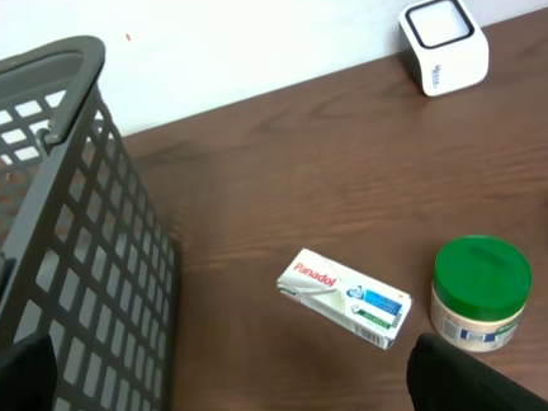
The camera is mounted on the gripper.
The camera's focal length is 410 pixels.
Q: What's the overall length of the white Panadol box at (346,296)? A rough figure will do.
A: It measures roughly 121 mm.
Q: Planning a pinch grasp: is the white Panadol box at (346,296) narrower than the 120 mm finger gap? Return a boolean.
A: true
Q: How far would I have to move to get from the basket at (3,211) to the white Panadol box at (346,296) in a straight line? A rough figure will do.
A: Roughly 389 mm.
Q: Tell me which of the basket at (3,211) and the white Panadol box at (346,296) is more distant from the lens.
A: The basket, by depth.
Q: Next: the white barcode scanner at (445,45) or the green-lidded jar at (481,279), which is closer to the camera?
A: That's the green-lidded jar.
